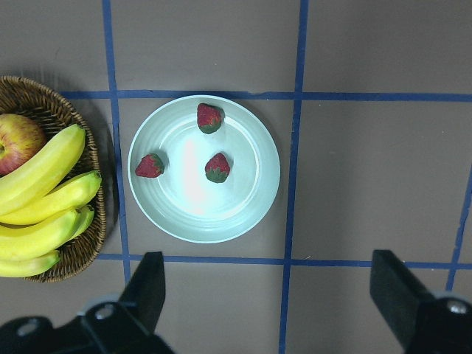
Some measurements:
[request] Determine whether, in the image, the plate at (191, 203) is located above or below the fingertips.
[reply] above
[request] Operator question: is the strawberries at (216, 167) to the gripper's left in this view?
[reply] yes
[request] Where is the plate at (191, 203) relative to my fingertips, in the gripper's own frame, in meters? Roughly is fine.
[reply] left by 0.09 meters, down by 0.06 meters, forward by 0.31 meters
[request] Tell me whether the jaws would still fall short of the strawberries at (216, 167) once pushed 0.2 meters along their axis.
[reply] yes
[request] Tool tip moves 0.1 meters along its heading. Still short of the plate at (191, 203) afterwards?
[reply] yes
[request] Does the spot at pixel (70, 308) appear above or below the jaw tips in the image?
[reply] below
